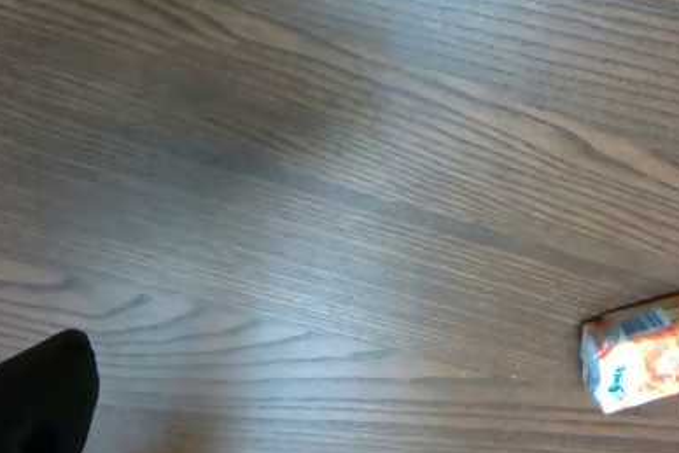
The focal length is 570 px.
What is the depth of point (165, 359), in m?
0.324
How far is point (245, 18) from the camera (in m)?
0.270
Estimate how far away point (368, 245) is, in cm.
31.5
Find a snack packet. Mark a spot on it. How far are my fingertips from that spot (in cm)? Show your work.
Where the fingertips would meet: pixel (377, 363), depth ~ 9.5 cm
Snack packet: pixel (639, 343), depth ~ 32.3 cm
Forward = object depth - fingertip depth = 32.3 - 9.5 = 22.8 cm
Right of the fingertips ~ 14.8 cm
Down from the fingertips ~ 7.0 cm
Total distance = sqrt(forward**2 + right**2 + down**2) = sqrt(22.8**2 + 14.8**2 + 7.0**2) = 28.1 cm
